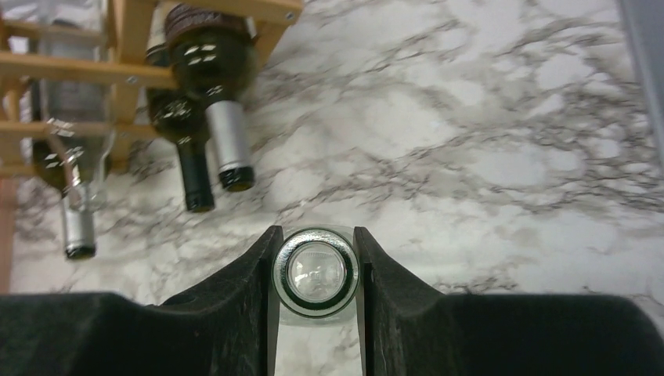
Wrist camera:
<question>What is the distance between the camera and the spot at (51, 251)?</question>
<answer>47.3 cm</answer>
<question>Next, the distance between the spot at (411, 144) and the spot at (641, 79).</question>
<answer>25.0 cm</answer>
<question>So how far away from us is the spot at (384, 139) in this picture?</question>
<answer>40.3 cm</answer>
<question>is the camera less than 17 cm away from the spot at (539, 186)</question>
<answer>no</answer>
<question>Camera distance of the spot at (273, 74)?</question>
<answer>45.2 cm</answer>
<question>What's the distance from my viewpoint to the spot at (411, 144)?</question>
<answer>39.5 cm</answer>
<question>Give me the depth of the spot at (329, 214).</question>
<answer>39.9 cm</answer>
